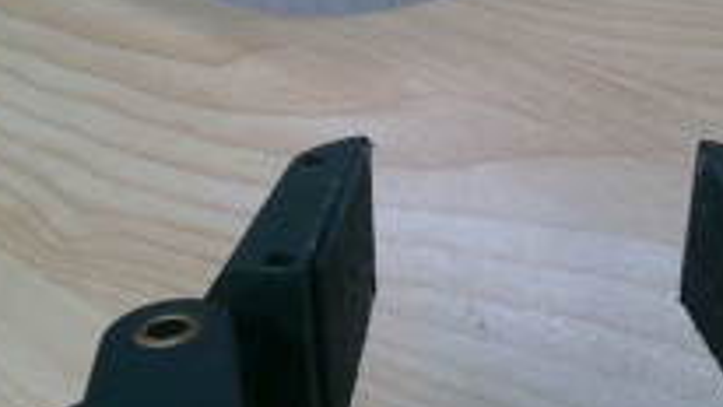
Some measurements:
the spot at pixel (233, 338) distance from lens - 7.2 centimetres
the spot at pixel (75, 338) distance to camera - 18.3 centimetres
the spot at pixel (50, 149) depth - 22.1 centimetres
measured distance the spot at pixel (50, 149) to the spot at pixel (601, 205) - 14.9 centimetres
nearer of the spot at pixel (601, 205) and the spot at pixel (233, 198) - the spot at pixel (601, 205)
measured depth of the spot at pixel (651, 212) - 16.2 centimetres
